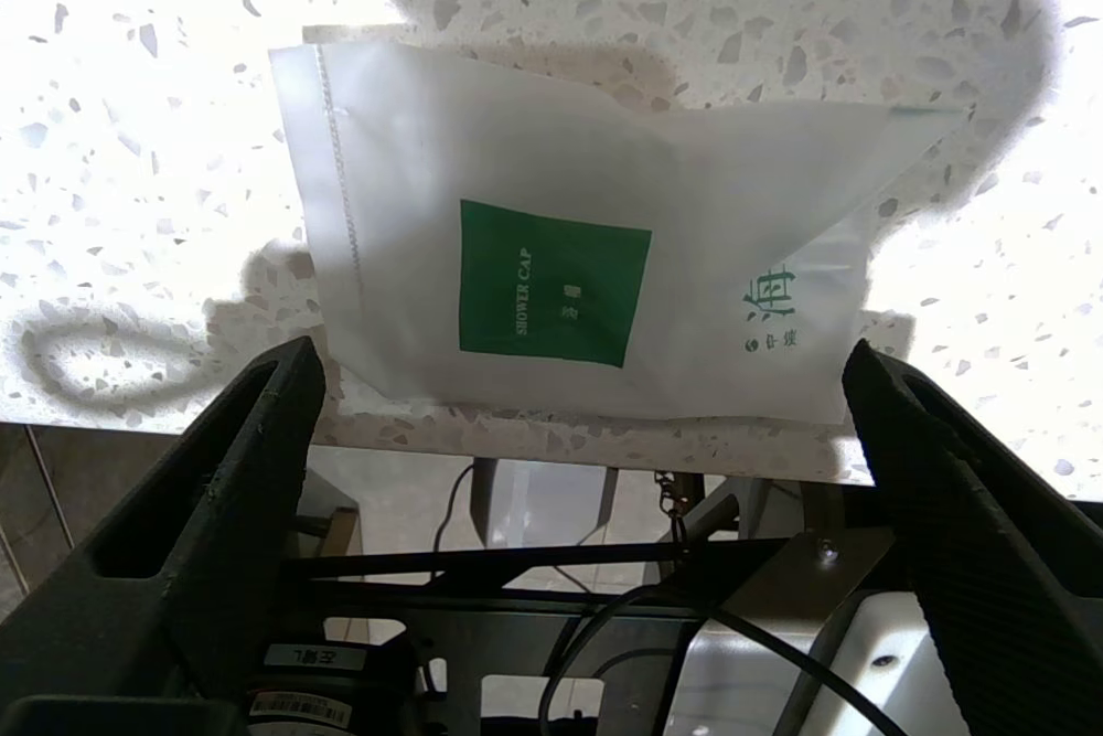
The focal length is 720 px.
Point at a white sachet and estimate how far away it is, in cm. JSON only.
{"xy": [582, 237], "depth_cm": 12.0}
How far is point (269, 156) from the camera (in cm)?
11.9
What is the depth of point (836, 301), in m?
0.129
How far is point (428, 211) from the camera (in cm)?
11.9
